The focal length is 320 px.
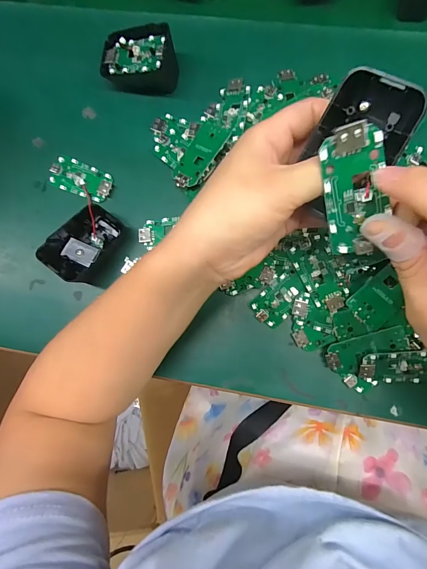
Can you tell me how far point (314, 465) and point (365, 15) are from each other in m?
0.450

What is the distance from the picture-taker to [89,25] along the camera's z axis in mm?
341

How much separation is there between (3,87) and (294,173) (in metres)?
0.348

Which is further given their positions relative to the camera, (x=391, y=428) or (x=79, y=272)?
(x=391, y=428)

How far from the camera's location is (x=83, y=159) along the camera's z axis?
32.2 cm

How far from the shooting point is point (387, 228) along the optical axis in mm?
155

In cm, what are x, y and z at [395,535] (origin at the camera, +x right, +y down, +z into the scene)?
(9.6, 13.2, 16.6)

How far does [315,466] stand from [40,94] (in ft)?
1.498

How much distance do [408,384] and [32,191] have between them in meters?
0.388

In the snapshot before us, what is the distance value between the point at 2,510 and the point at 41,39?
420mm

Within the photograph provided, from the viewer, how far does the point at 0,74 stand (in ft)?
1.141

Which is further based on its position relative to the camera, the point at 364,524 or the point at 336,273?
the point at 336,273

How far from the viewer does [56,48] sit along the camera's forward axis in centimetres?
34.6

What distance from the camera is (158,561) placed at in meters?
0.151

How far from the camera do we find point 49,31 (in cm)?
34.6

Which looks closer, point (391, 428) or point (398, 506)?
point (398, 506)

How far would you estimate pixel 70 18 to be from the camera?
0.344m

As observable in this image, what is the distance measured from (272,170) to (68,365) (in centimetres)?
18.2

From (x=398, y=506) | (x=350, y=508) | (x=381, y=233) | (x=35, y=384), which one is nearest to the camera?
(x=381, y=233)

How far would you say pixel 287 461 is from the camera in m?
0.307

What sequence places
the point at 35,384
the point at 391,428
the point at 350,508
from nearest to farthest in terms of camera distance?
the point at 350,508
the point at 35,384
the point at 391,428

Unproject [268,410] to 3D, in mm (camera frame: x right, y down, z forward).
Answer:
(62, 141, 358)

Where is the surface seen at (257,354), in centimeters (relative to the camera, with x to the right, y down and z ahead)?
(4.9, 7.8, 35.5)
